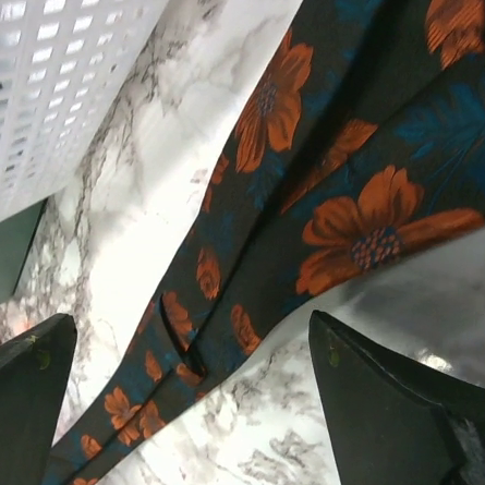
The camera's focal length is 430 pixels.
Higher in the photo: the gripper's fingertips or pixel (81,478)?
The gripper's fingertips.

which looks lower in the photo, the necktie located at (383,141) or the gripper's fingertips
The gripper's fingertips.

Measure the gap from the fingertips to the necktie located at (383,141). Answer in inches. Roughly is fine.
3 in.

